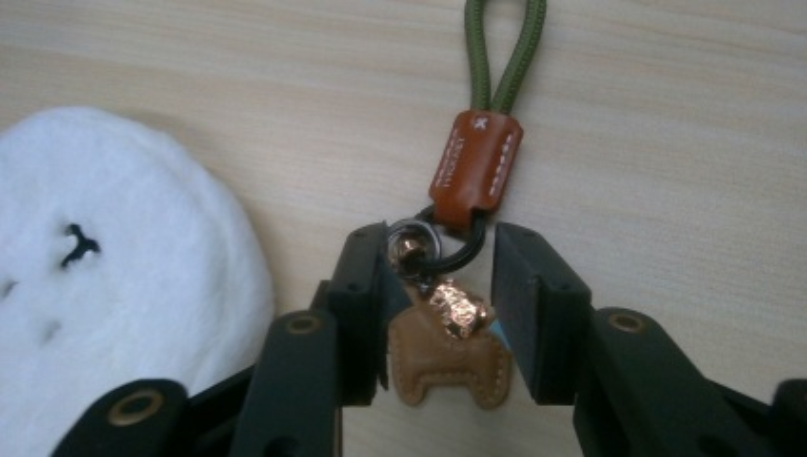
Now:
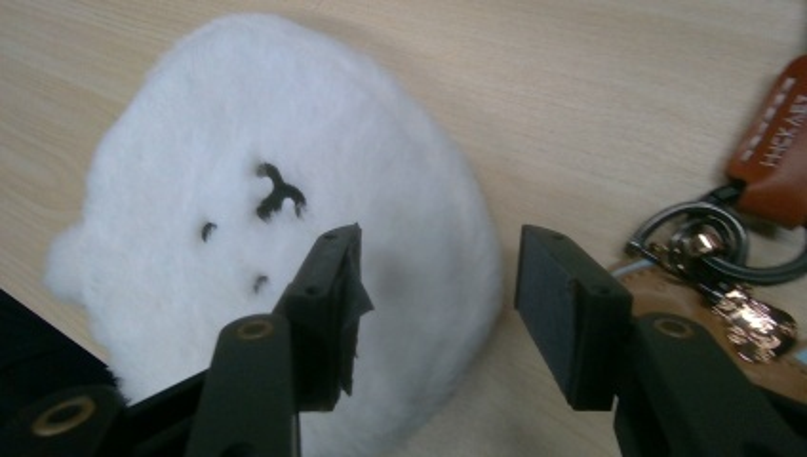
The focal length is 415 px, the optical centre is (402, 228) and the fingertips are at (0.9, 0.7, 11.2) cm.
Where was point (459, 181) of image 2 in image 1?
[226, 220]
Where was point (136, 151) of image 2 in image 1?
out of view
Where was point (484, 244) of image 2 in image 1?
[247, 268]
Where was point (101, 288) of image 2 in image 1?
out of view
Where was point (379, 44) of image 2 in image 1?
[193, 125]
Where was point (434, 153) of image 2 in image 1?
[206, 199]
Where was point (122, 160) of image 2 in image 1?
out of view
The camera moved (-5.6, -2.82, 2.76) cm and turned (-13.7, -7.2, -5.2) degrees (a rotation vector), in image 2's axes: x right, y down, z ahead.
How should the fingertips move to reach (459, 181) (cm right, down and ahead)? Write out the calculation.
Match in image 1: (226, 220)
Lens distortion: small
Corrected for the turn = (226, 220) rotated by (13.7, 7.2, 5.2) degrees = (285, 107)
Parallax in x = 285 - 459 = -174 px
Pixels from centre = 285 - 402 = -117 px
Depth = (focal length * move right - pixels from centre * move ahead) / parallax = (415 * (-5.6) - (-117) * 2.76) / (-174) = (-2324 - (-322.92)) / (-174) = -2001.08 / (-174) = 11.5 cm
Right of the camera = (x - centre x) * depth / focal length = (459 - 402) * 11.5 / 415 = 1.6 cm
Down from the camera = (y - centre y) * depth / focal length = (181 - 228) * 11.5 / 415 = -1.3 cm
Offset = (right, down, depth) - fingertips = (1.6, -1.3, 11.5) - (0.9, 0.7, 11.2) = (0.7, -2.0, 0.3) cm
Between the fingers? maybe
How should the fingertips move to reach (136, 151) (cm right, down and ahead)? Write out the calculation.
Match in image 1: out of view, so can't triangulate
Depth: about 15.9 cm
Right of the camera = (x - centre x) * depth / focal length = (136 - 402) * 15.9 / 415 = -10.2 cm
Down from the camera = (y - centre y) * depth / focal length = (151 - 228) * 15.9 / 415 = -3.0 cm
Offset = (right, down, depth) - fingertips = (-10.2, -3.0, 15.9) - (0.9, 0.7, 11.2) = (-11.1, -3.7, 4.7) cm
Between the fingers? no
